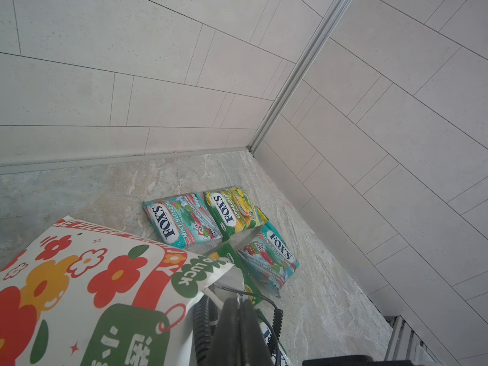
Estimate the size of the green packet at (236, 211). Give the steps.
True span ~ 13.0 cm
Edge pixels: (225, 188), (245, 229)
Apparent span = sqrt((245 - 225)**2 + (229 - 188)**2) = 46 px
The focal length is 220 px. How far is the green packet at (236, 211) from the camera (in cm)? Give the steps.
Distance = focal length * true span / apparent span = 220 * 13.0 / 46 = 62.2 cm
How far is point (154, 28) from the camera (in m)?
0.423
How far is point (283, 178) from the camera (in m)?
0.886
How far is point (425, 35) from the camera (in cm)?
54.1
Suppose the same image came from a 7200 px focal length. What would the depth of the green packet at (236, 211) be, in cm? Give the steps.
Distance = focal length * true span / apparent span = 7200 * 13.0 / 46 = 2034.8 cm
